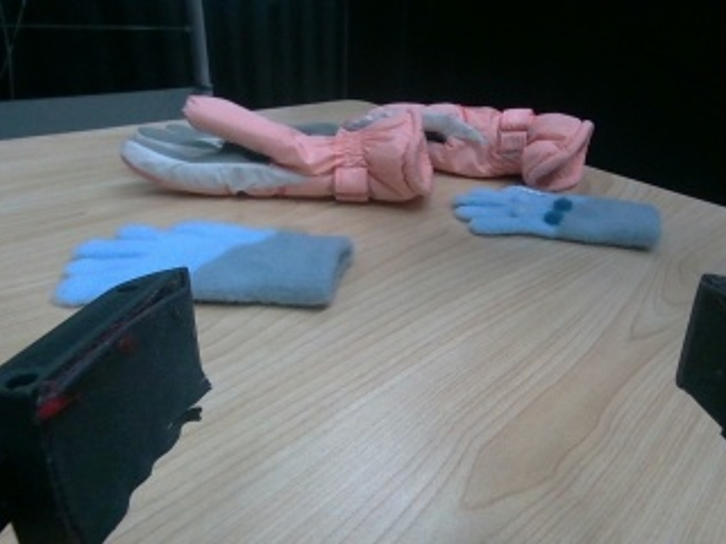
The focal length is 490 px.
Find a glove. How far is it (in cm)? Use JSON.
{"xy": [252, 266], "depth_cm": 23.5}
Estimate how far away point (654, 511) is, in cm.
14.9
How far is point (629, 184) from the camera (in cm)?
43.0
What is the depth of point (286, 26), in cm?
115.5
